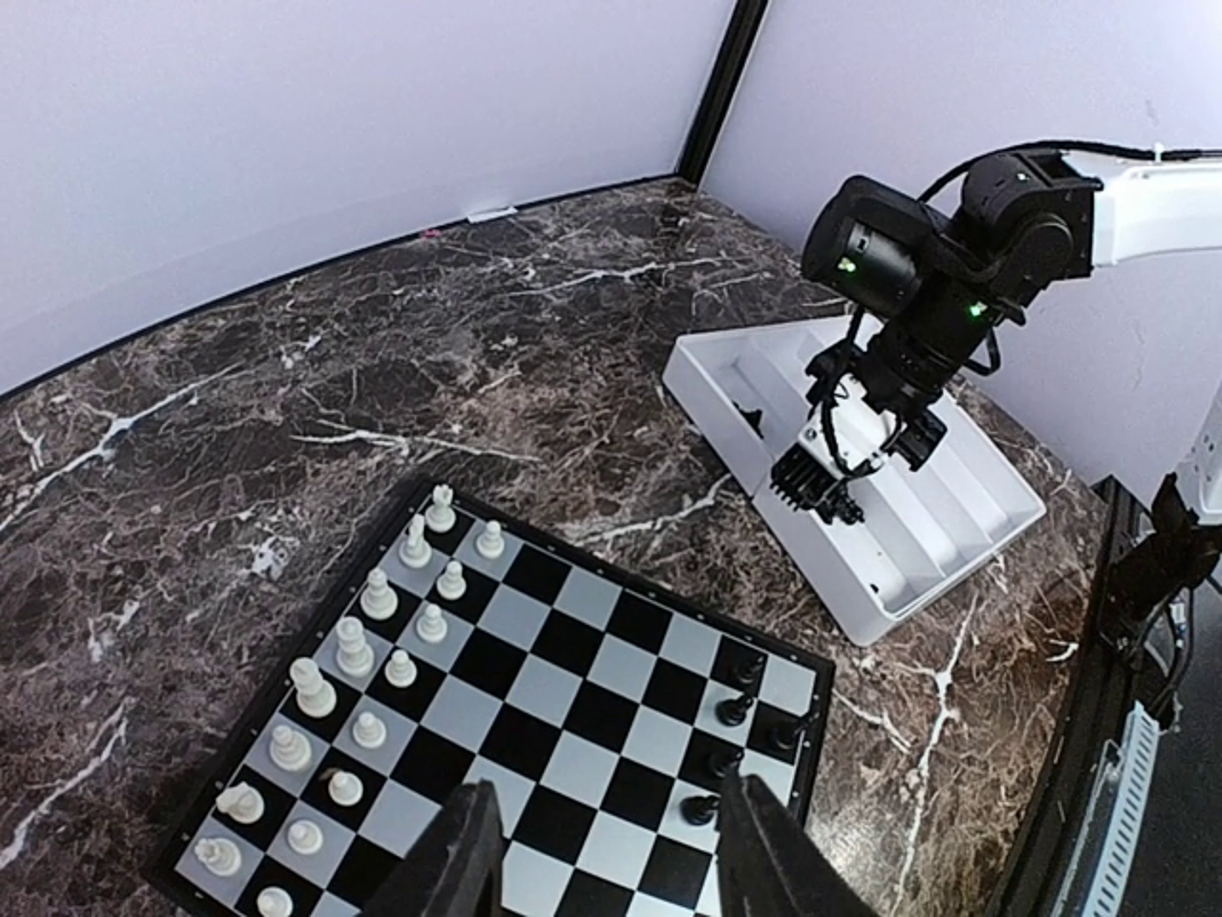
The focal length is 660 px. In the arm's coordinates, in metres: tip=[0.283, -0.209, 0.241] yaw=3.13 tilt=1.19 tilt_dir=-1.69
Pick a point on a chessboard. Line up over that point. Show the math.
Chessboard: at (558, 679)
Spot straight below the gripper: (483, 905)
Gap right in the image ≈ 0.031 m
Gap up in the image ≈ 0.118 m
Image right, in the arm's axes = (cos(yaw), sin(yaw)) = (cos(3.13), sin(3.13)) = (-1.000, 0.012)
Image up, in the arm's axes = (-sin(yaw), cos(yaw)) = (-0.012, -1.000)
Move = gap right × image right + gap up × image up = 0.031 × (-1.000, 0.012) + 0.118 × (-0.012, -1.000) = (-0.032, -0.118) m
Goal = tip + move = (0.283, -0.209) + (-0.032, -0.118) = (0.251, -0.327) m
Length of the move = √((-0.032)² + (-0.118)²) = 0.122 m
Lined up before the move (within 0.02 m)? 0.122 ≥ 0.02, so no
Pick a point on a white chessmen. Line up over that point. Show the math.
White chessmen: at (379, 600)
Spot straight below the gripper: (483, 905)
Gap right in the image ≈ -0.067 m
Gap up in the image ≈ 0.142 m
Image right, in the arm's axes = (cos(yaw), sin(yaw)) = (cos(3.13), sin(3.13)) = (-1.000, 0.012)
Image up, in the arm's axes = (-sin(yaw), cos(yaw)) = (-0.012, -1.000)
Move = gap right × image right + gap up × image up = -0.067 × (-1.000, 0.012) + 0.142 × (-0.012, -1.000) = (0.065, -0.143) m
Goal = tip + move = (0.283, -0.209) + (0.065, -0.143) = (0.348, -0.352) m
Length of the move = √(0.065² + (-0.143)²) = 0.157 m
Lined up before the move (within 0.02 m)? 0.157 ≥ 0.02, so no
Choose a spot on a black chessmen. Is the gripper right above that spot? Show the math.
Black chessmen: at (697, 810)
Spot straight below the gripper: (483, 905)
Gap right in the image ≈ 0.101 m
Gap up in the image ≈ 0.048 m
Image right, in the arm's axes = (cos(yaw), sin(yaw)) = (cos(3.13), sin(3.13)) = (-1.000, 0.012)
Image up, in the arm's axes = (-sin(yaw), cos(yaw)) = (-0.012, -1.000)
Move = gap right × image right + gap up × image up = 0.101 × (-1.000, 0.012) + 0.048 × (-0.012, -1.000) = (-0.102, -0.047) m
Goal = tip + move = (0.283, -0.209) + (-0.102, -0.047) = (0.181, -0.256) m
Length of the move = √((-0.102)² + (-0.047)²) = 0.112 m
Lined up (within 0.02 m)? 0.112 ≥ 0.02, so no
